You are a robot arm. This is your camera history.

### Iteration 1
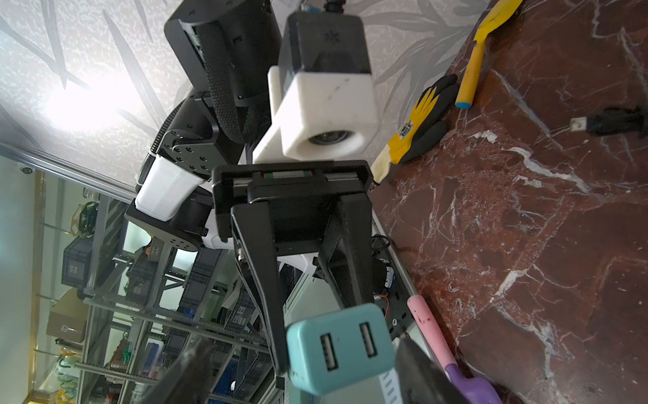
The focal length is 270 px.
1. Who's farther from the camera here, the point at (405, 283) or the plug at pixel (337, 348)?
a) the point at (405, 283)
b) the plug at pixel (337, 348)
a) the point at (405, 283)
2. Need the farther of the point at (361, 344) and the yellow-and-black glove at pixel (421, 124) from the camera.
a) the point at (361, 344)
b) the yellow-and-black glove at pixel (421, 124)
b) the yellow-and-black glove at pixel (421, 124)
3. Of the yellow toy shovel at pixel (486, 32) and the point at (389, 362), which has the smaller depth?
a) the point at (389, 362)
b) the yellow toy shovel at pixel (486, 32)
a) the point at (389, 362)

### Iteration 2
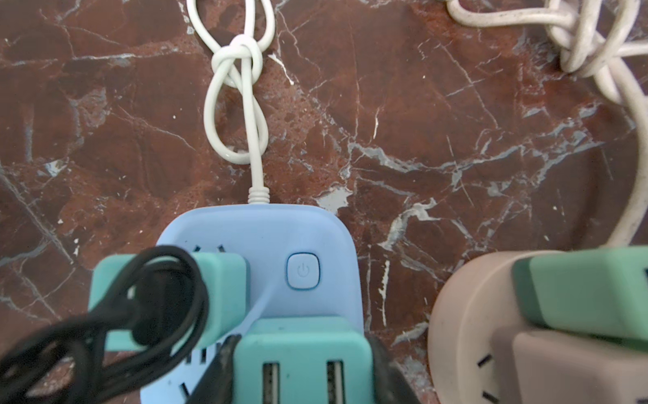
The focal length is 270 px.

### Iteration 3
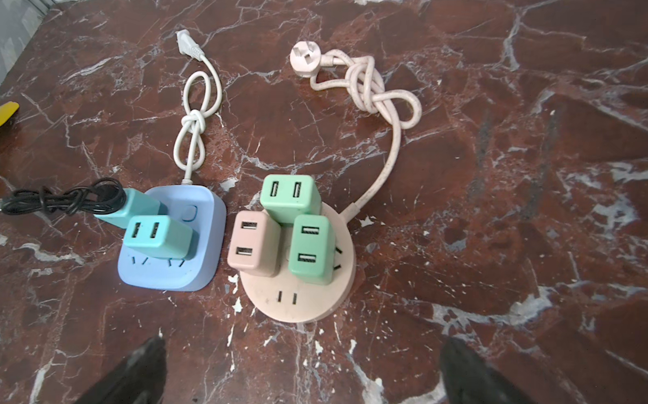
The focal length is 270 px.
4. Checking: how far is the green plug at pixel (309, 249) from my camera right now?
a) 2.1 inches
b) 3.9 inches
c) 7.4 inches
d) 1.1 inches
c) 7.4 inches
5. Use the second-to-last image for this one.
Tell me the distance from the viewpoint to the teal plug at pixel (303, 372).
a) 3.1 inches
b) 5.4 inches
a) 3.1 inches
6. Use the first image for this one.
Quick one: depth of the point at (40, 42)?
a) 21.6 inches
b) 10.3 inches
a) 21.6 inches
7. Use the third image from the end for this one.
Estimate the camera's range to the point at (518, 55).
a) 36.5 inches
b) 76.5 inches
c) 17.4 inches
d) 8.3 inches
c) 17.4 inches
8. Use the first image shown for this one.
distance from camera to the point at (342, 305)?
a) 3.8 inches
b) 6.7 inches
b) 6.7 inches
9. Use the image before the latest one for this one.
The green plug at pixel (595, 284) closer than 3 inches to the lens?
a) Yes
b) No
b) No
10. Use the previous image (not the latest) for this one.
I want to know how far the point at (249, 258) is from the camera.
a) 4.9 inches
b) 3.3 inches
a) 4.9 inches
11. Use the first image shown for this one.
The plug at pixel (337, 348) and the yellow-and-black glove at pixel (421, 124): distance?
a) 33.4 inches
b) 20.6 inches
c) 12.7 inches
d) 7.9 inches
b) 20.6 inches
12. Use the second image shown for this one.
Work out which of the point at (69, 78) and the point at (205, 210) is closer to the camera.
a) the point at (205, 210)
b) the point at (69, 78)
a) the point at (205, 210)
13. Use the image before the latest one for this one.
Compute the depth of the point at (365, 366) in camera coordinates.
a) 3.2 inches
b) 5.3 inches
a) 3.2 inches
